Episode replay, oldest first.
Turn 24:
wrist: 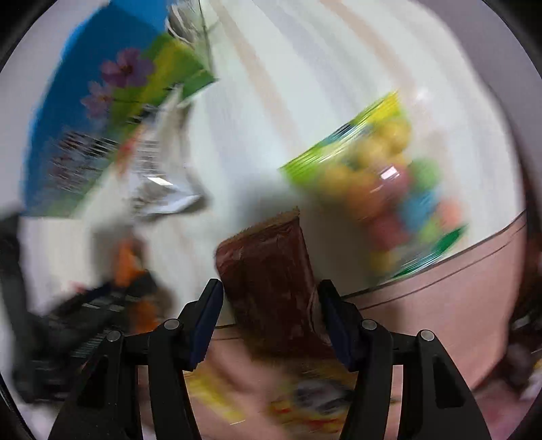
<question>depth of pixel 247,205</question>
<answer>4.0 inches or so.</answer>
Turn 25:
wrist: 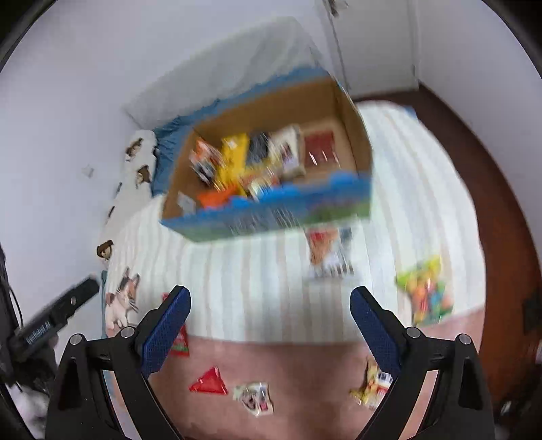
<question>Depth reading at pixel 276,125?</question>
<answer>Depth: 16.2 inches.</answer>
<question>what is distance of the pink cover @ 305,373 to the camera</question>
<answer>Looks like 10.0 inches.</answer>
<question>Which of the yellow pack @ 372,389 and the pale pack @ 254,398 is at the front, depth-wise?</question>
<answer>The closer one is the yellow pack.</answer>
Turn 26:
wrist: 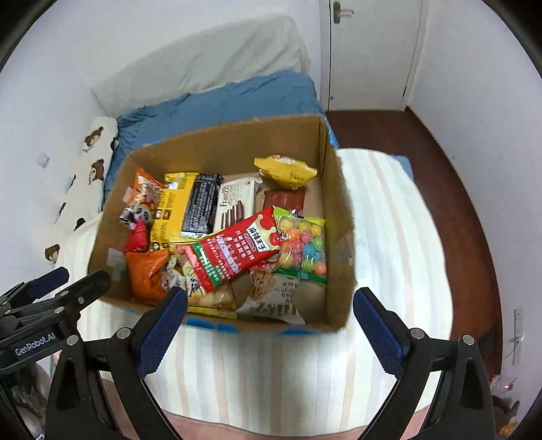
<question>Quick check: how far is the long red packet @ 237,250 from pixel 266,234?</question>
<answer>~1.7 inches</answer>
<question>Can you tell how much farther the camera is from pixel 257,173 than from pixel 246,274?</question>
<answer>Pixel 257,173 is farther by 2.4 inches.</answer>
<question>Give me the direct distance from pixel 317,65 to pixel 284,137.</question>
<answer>roughly 56.2 inches</answer>
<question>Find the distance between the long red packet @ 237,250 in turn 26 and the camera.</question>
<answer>10.0 inches or so.</answer>
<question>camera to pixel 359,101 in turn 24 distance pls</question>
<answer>Roughly 3.1 inches.</answer>
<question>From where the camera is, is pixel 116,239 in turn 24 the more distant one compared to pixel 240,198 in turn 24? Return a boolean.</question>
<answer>True</answer>
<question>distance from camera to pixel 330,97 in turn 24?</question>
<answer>Depth: 3.3 inches.</answer>
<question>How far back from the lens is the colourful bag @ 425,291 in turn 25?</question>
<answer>About 8.4 inches from the camera.</answer>
